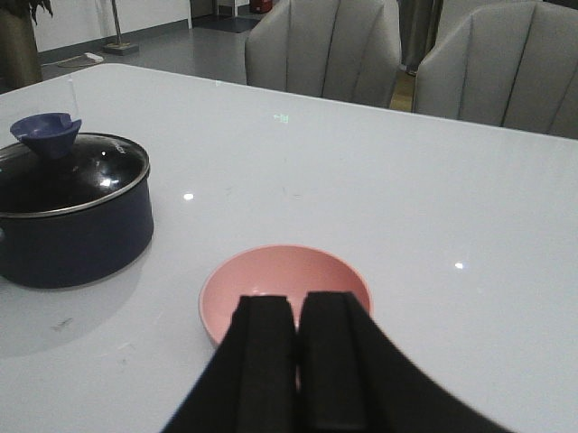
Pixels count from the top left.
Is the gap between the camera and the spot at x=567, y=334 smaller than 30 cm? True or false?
false
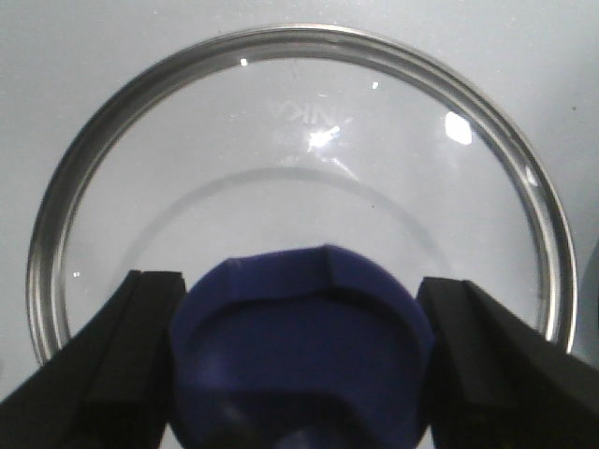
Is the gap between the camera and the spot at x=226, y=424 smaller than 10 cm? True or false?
true
